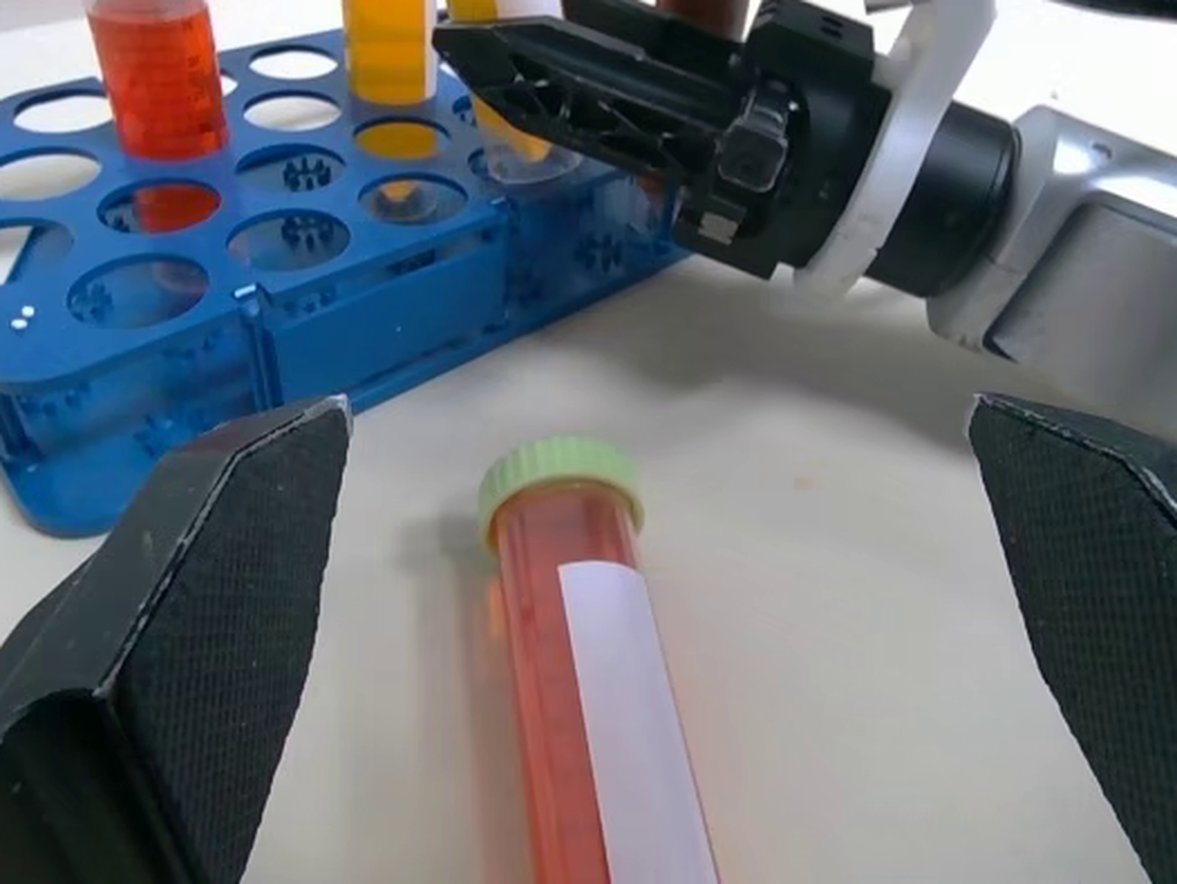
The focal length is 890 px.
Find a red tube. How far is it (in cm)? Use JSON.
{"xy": [594, 685], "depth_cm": 15.3}
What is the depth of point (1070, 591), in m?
0.083
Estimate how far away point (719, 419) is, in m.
0.244
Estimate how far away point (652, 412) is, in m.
0.244
